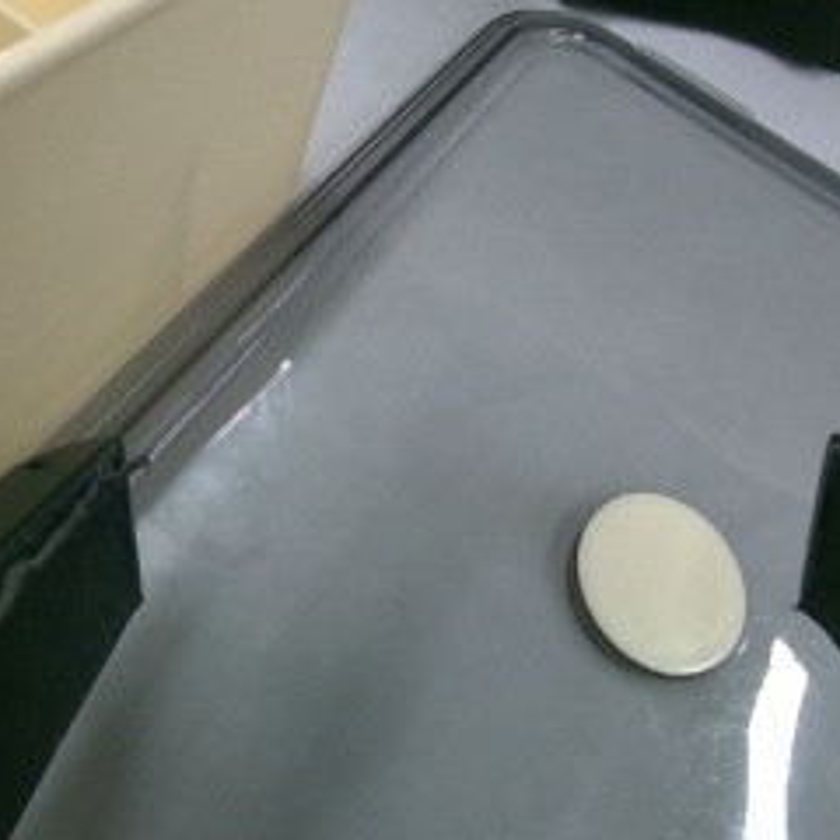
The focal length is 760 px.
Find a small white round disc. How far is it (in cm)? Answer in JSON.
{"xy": [663, 596], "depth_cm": 14.3}
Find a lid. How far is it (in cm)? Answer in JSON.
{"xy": [579, 306], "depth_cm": 17.7}
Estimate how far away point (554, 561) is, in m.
0.146
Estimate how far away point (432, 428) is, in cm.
15.2
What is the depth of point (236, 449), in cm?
13.9
